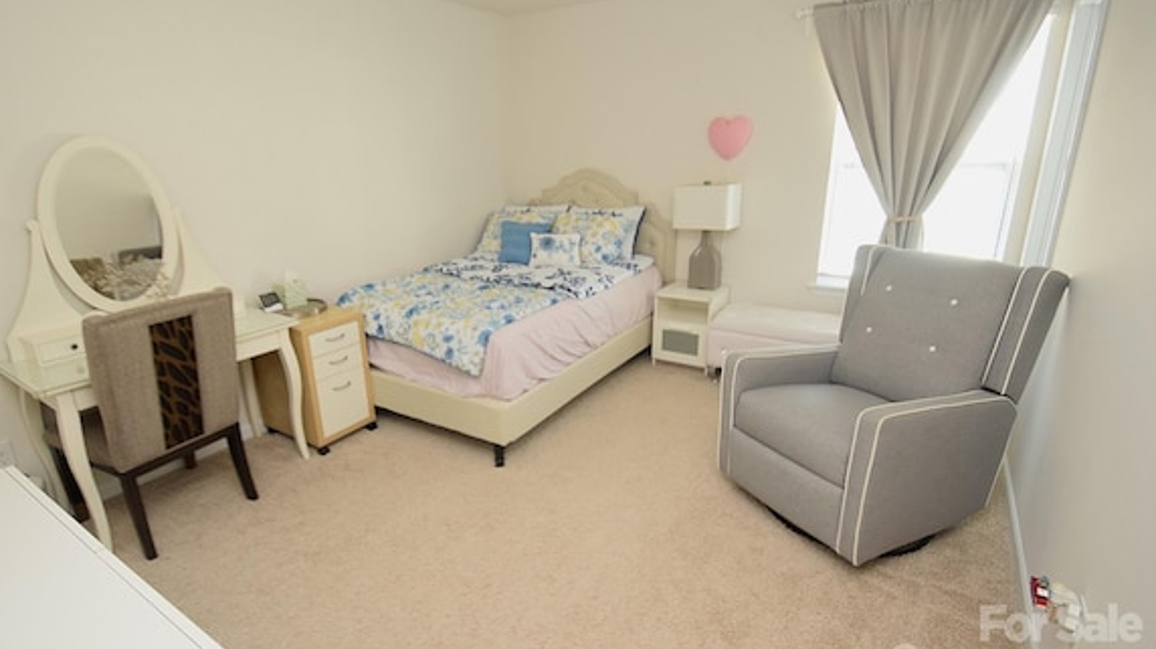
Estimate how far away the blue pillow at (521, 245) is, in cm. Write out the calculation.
Edges: (499, 232), (549, 232)
Physical size ≈ 34.1 cm
Apparent size = 549 - 499 = 50 px
Focal length ≈ 540 px
Depth = focal length × physical size / apparent size = 540 × 34.1 / 50 = 368.3 cm
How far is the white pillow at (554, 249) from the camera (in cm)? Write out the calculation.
Edges: (530, 251), (579, 251)
Physical size ≈ 32.0 cm
Apparent size = 579 - 530 = 49 px
Depth = focal length × physical size / apparent size = 540 × 32.0 / 49 = 352.7 cm
